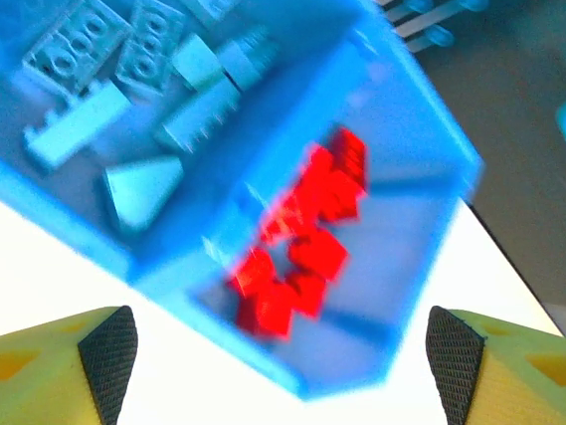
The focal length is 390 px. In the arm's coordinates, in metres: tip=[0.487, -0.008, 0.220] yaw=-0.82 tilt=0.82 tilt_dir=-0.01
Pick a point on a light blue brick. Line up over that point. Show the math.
Light blue brick: at (65, 61)
Going straight down, the gripper lands at: (124, 265)
Gap right in the image ≈ -0.032 m
Gap up in the image ≈ 0.123 m
Image right, in the arm's axes = (cos(yaw), sin(yaw)) = (cos(-0.82), sin(-0.82)) = (0.682, -0.731)
Image up, in the arm's axes = (-sin(yaw), cos(yaw)) = (0.731, 0.682)
Move = gap right × image right + gap up × image up = -0.032 × (0.682, -0.731) + 0.123 × (0.731, 0.682) = (0.068, 0.107) m
Target = tip + move = (0.487, -0.008) + (0.068, 0.107) = (0.555, 0.099) m
Distance to move = √(0.068² + 0.107²) = 0.127 m
Lined up before moving (within 0.02 m)? 0.127 ≥ 0.02, so no
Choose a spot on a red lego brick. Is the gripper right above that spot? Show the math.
Red lego brick: at (317, 253)
Going straight down, the gripper lands at: (124, 265)
Gap right in the image ≈ 0.161 m
Gap up in the image ≈ -0.003 m
Image right, in the arm's axes = (cos(yaw), sin(yaw)) = (cos(-0.82), sin(-0.82)) = (0.682, -0.731)
Image up, in the arm's axes = (-sin(yaw), cos(yaw)) = (0.731, 0.682)
Move = gap right × image right + gap up × image up = 0.161 × (0.682, -0.731) + (-0.003) × (0.731, 0.682) = (0.108, -0.120) m
Target = tip + move = (0.487, -0.008) + (0.108, -0.120) = (0.595, -0.128) m
Distance to move = √(0.108² + (-0.120)²) = 0.161 m
Lined up (within 0.02 m)? 0.161 ≥ 0.02, so no
